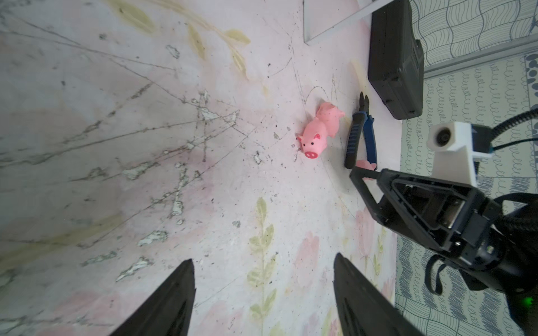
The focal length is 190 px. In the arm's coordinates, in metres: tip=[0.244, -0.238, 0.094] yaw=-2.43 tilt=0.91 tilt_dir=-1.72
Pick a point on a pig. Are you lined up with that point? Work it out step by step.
Pig: pixel (322, 127)
Going straight down, the gripper lands at: (196, 235)
Offset right in the image: about 0.142 m
Offset up in the image: about 0.101 m
Image right, in the arm's axes = (cos(yaw), sin(yaw)) = (cos(-2.43), sin(-2.43)) = (-0.757, -0.653)
Image up, in the arm's axes = (-sin(yaw), cos(yaw)) = (0.653, -0.757)
Move = offset right * image right + offset up * image up = 0.142 * (-0.757, -0.653) + 0.101 * (0.653, -0.757) = (-0.042, -0.169) m
New position = tip + move = (0.244, -0.238) + (-0.042, -0.169) = (0.202, -0.407) m
Distance to move = sqrt((-0.042)^2 + (-0.169)^2) = 0.174 m
Lined up (within 0.02 m)? 0.174 >= 0.02, so no
